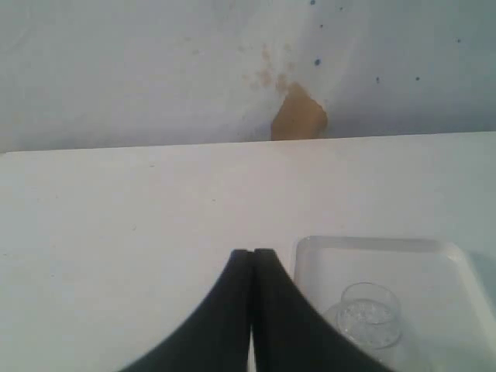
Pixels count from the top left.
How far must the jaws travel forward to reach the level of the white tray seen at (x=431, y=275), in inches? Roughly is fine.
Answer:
~8 in.
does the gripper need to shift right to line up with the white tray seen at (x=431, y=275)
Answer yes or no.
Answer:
Yes.
